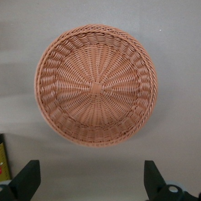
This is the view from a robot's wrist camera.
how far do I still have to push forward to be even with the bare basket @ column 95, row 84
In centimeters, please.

31.3

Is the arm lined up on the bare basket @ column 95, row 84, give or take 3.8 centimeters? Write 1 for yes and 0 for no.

0

